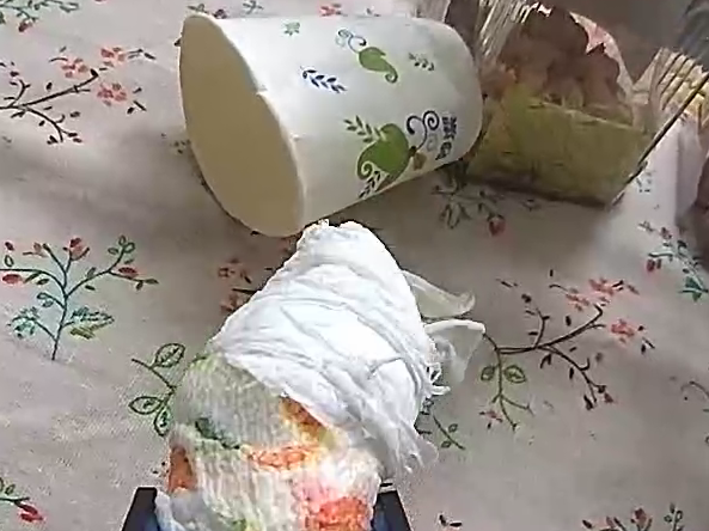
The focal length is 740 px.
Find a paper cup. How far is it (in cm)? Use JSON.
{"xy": [311, 120], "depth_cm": 19.3}
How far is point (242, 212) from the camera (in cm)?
22.2
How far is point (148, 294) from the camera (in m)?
0.223
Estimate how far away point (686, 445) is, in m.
0.228
